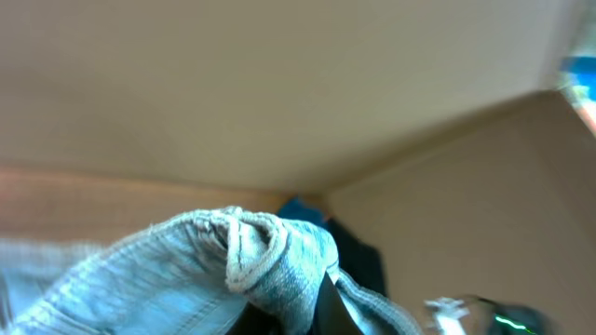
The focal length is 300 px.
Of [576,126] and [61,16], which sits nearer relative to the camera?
[61,16]

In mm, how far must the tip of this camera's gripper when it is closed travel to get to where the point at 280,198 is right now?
790

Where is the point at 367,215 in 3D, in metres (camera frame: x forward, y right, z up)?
(0.958, 0.221, -0.149)

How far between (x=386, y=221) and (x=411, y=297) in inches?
8.69

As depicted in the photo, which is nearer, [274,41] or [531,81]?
[274,41]

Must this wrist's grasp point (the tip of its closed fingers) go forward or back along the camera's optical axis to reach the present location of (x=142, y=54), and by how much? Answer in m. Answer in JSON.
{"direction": "forward", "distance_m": 0.218}

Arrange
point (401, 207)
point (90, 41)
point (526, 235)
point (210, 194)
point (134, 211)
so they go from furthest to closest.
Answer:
point (401, 207), point (526, 235), point (210, 194), point (134, 211), point (90, 41)

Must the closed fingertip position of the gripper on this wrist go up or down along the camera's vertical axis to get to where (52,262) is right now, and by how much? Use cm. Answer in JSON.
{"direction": "down", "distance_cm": 8.7}

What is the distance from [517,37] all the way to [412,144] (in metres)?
0.354

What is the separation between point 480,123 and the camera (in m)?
0.814

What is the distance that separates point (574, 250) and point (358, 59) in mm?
693

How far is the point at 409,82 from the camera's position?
0.538 m

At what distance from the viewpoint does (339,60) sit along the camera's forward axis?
42.6 cm

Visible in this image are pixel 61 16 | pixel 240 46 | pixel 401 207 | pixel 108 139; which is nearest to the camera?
pixel 61 16

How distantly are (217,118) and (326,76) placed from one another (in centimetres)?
17.7

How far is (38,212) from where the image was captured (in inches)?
15.88

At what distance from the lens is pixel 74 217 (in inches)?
17.07

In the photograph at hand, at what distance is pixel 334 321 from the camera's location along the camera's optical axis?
0.193 feet

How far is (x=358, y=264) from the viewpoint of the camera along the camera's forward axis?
85.8 cm

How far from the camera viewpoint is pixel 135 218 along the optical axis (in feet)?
1.657

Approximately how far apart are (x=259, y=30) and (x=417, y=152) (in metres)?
0.677

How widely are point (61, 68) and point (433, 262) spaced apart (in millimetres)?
895

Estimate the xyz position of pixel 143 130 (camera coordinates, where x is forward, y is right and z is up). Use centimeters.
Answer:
(43.4, -22.2, 5.5)

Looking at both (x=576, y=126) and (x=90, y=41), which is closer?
(x=90, y=41)

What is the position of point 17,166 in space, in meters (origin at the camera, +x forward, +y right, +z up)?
(0.411, -0.386, 0.003)

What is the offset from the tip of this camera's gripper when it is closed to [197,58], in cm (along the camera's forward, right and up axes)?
(24.6, -11.2, 15.9)

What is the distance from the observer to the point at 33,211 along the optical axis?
399 millimetres
